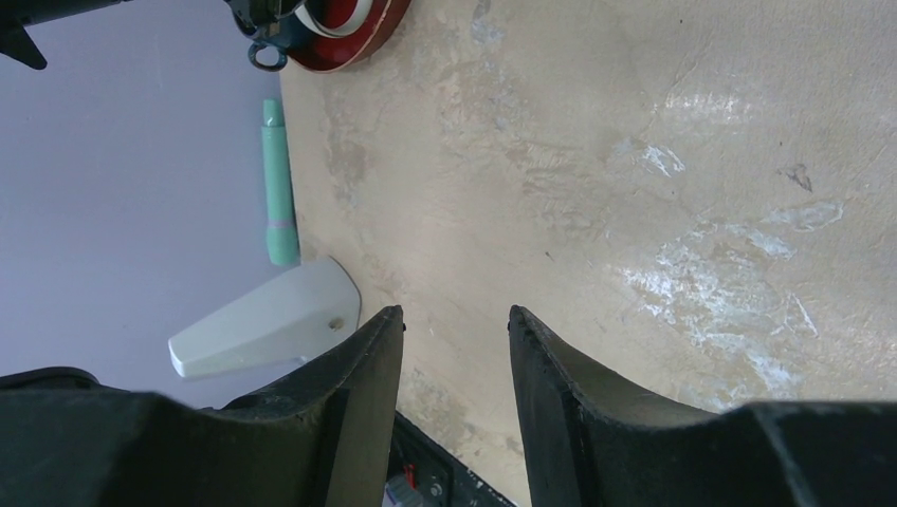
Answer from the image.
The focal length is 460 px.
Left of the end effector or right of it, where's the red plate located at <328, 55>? Looks like left.
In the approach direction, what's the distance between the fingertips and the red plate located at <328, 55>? Looks like 39.6 cm.
